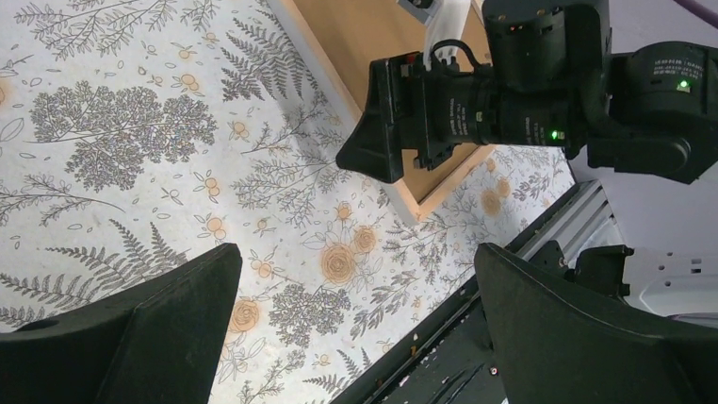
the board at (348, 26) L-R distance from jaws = left 1.9 cm
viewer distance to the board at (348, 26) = 47.6 cm
